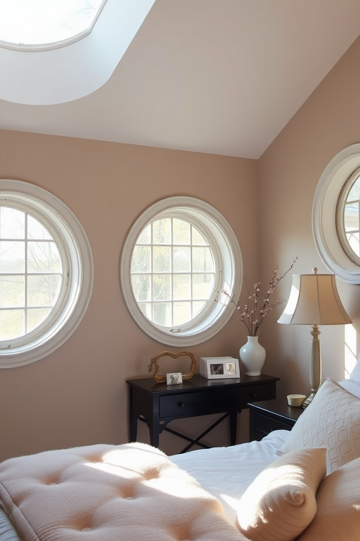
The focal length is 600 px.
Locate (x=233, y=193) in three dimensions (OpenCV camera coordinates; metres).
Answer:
(0.40, -0.57, 4.34)

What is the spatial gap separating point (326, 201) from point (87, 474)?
2.35 metres

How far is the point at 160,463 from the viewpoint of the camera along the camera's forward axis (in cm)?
224

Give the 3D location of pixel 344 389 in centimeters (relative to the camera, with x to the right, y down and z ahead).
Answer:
(70, 50, 254)

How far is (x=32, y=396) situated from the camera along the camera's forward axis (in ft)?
11.8

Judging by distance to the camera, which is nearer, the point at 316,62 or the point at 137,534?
the point at 137,534

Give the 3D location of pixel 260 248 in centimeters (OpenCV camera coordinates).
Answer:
(60, -16, 443)

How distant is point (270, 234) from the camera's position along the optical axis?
429 centimetres

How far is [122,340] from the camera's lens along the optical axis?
3879 millimetres

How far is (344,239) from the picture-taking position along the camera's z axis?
12.2ft

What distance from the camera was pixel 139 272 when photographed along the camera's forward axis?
4.12 m

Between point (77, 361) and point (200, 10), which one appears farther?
point (77, 361)

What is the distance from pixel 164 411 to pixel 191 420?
567 millimetres

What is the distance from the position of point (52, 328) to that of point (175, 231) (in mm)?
1120

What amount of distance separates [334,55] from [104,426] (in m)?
2.71

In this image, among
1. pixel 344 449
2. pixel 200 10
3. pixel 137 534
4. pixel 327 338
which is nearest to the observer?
pixel 137 534

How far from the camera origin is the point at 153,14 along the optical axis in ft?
10.1

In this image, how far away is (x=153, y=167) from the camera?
4021 millimetres

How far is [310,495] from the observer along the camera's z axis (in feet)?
5.66

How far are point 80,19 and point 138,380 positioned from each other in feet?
7.33

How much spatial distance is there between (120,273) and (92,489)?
203 cm

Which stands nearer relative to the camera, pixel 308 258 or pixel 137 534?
pixel 137 534

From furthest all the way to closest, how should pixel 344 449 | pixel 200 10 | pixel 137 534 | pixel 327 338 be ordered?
pixel 327 338
pixel 200 10
pixel 344 449
pixel 137 534
